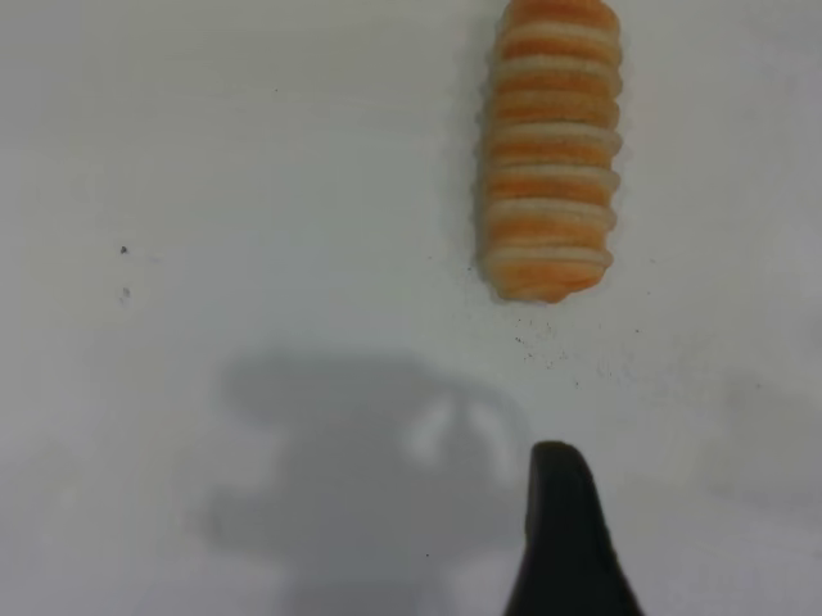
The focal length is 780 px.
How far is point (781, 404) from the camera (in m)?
0.36
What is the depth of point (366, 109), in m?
0.37
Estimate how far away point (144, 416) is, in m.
0.34
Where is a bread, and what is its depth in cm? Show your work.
Pixel: (552, 144)
Edges: (483, 148), (615, 152)
Apparent size = √((615 − 483)² + (152 − 148)²) = 132 px
Real size ≈ 5.6 cm
Distance = focal length × real size / apparent size = 780 × 5.6 / 132 = 33.1 cm
